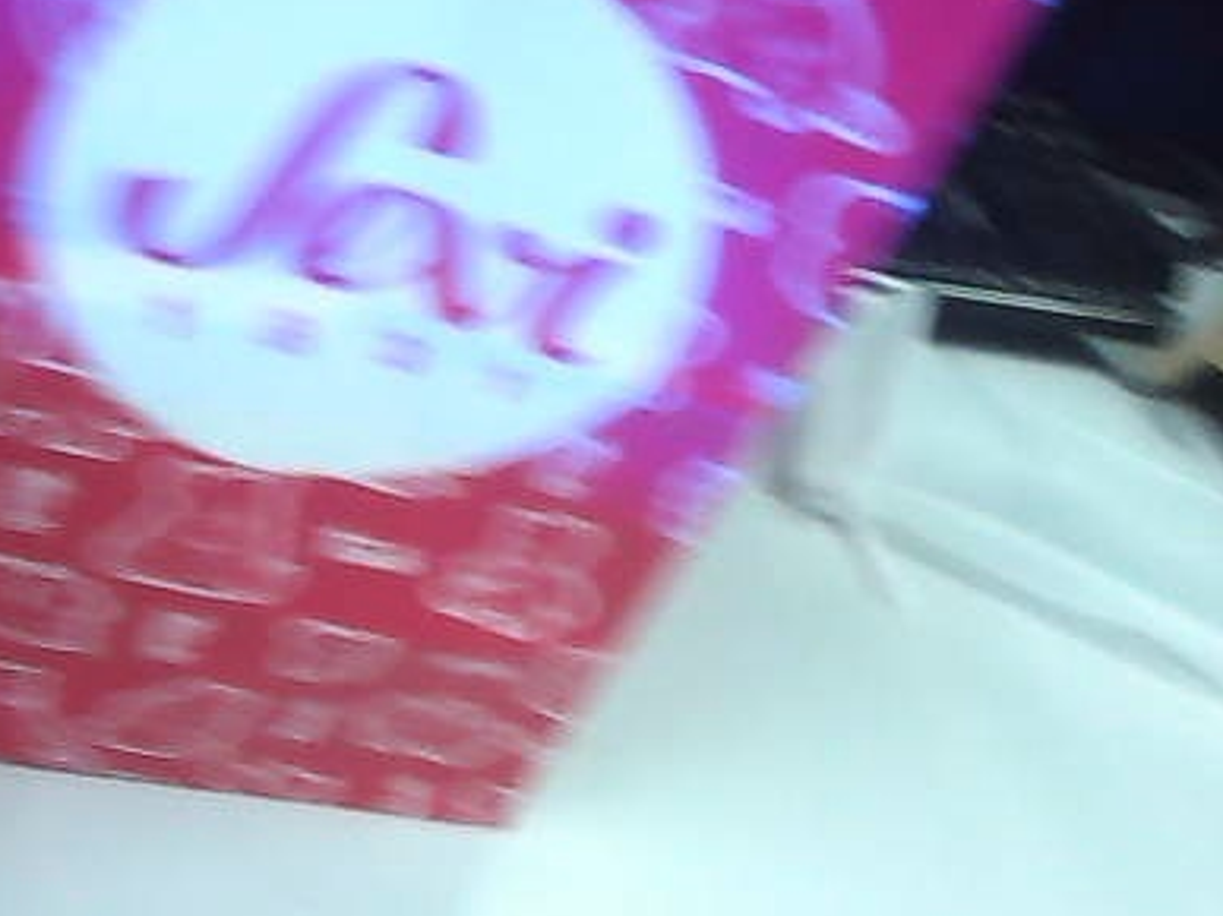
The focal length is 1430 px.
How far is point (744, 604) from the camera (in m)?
0.364
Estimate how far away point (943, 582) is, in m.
0.402
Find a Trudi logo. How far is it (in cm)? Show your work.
Position in the image: (371, 216)
Endpoints: (30, 225), (709, 158)
Span in pixels = sqrt((709 - 30)**2 + (225 - 158)**2) = 682 px
Actual span ~ 8.3 cm
Distance = focal length * actual span / span in pixels = 1430 * 8.3 / 682 = 17.4 cm
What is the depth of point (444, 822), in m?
0.278
